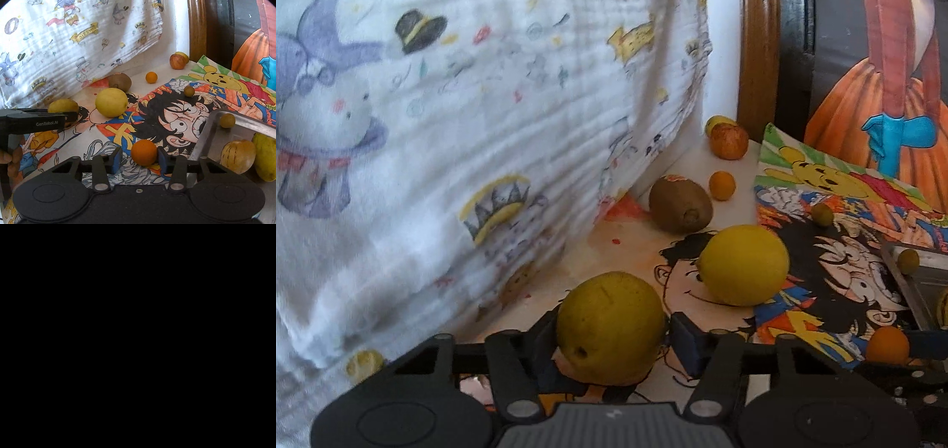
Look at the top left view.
How far does the camera sit from the small olive fruit near (x=227, y=120)? Tell me briefly.
Answer: Somewhere near 18.2 centimetres.
Depth to the small orange near (x=144, y=152), please. Tell me briefly.
Answer: Close to 14.2 centimetres.
Give me the range from the camera to the point at (x=118, y=121). Tell me briefly.
Answer: Approximately 22.7 centimetres.
How far away from the viewer does the printed cloth near (x=69, y=43) sit? Tell me briefly.
Answer: 20.0 centimetres.
